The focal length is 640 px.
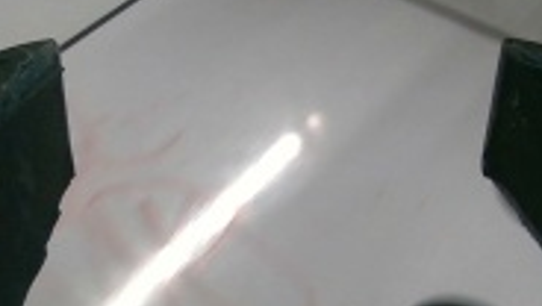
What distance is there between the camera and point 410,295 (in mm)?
184

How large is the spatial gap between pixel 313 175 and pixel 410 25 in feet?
0.30

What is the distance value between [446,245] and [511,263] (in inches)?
0.75

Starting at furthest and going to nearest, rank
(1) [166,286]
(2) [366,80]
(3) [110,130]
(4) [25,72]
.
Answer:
(2) [366,80] → (3) [110,130] → (1) [166,286] → (4) [25,72]

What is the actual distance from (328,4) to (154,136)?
0.328 ft

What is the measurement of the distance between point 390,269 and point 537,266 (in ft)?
0.14

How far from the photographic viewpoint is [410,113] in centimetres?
23.0

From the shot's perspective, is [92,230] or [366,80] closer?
[92,230]

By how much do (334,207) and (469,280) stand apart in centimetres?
4.5

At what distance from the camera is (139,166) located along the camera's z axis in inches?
8.14

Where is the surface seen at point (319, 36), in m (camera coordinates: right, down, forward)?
(0.019, -0.047, 0.254)

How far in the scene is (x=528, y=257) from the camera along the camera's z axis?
0.639 feet

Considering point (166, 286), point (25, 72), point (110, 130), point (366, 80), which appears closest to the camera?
point (25, 72)

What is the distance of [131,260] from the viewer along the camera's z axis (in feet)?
0.61

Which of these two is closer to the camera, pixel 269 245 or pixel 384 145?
pixel 269 245

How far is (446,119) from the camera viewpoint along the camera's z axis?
229mm

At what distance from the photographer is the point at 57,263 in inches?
7.21

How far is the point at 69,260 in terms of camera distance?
18.4 cm

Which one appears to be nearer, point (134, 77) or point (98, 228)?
point (98, 228)

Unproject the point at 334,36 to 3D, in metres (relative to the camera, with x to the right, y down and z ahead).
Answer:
(0.025, -0.047, 0.254)

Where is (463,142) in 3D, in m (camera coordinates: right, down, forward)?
(0.066, -0.004, 0.222)

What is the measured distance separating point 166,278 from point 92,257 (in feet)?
0.07

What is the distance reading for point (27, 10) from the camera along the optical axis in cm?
25.9
